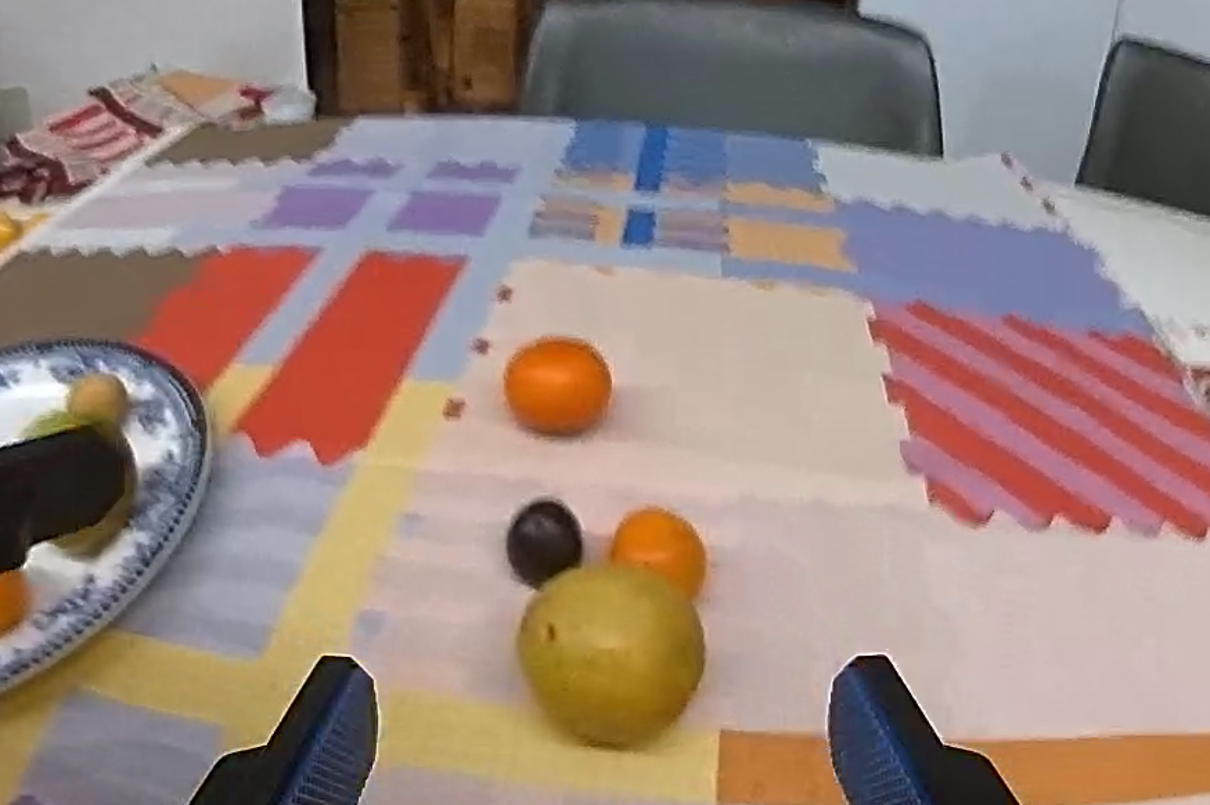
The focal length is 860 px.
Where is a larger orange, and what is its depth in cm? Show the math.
Position in the image: (560, 385)
Endpoints: (503, 387), (612, 387)
Size in the image = 612 − 503 = 109 px
Physical size ≈ 4.1 cm
Depth = focal length × physical size ÷ size in the image = 860 × 4.1 ÷ 109 = 32.3 cm
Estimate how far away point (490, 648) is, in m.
0.251
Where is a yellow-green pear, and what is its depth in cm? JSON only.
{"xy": [612, 657], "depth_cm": 20.3}
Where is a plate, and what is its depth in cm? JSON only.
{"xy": [176, 454], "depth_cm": 29.5}
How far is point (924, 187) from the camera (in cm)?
59.3
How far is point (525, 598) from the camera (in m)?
0.268
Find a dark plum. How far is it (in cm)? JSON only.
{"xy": [546, 540], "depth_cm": 26.2}
